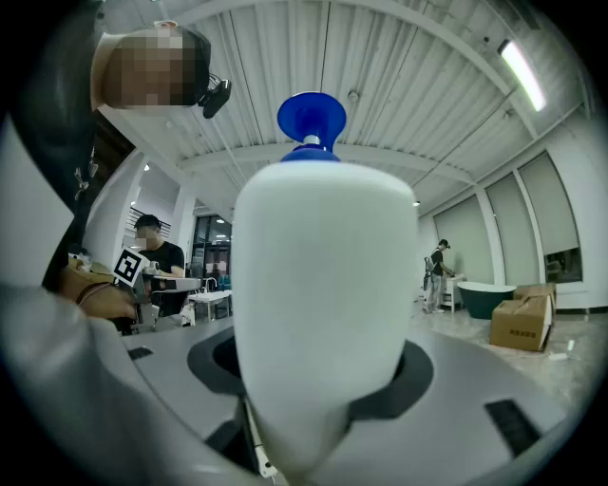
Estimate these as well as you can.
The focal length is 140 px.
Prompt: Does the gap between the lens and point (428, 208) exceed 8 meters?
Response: no

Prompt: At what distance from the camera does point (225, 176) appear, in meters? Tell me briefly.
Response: 2.23 meters.

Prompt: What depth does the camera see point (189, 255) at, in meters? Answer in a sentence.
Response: It's about 6.66 meters away.

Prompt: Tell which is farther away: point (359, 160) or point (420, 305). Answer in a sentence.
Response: That's point (420, 305).

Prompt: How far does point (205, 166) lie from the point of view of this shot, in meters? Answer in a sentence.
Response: The camera is 1.68 meters from point (205, 166).

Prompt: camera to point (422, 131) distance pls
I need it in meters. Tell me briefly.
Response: 1.33 meters or so.

